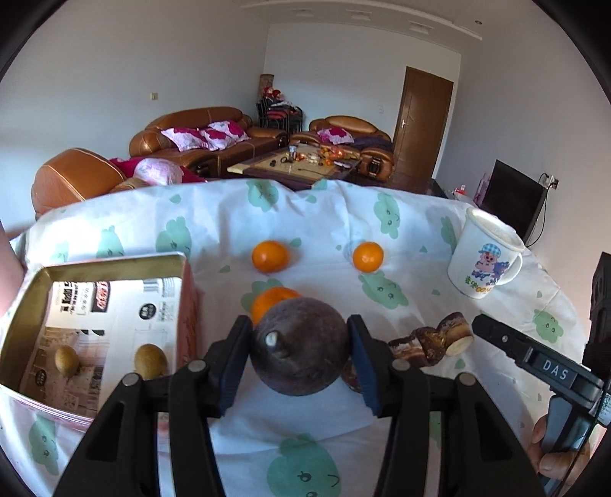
> Quick check: the dark purple round fruit seen at x=300, y=351 wider than 7.9cm? Write 1 for yes and 0 for no.
0
> Identify the one closer to the camera: the brown round fruit seen at x=149, y=359 or the white cartoon mug.
The brown round fruit
> distance camera the dark purple round fruit seen at x=300, y=351
9.0cm
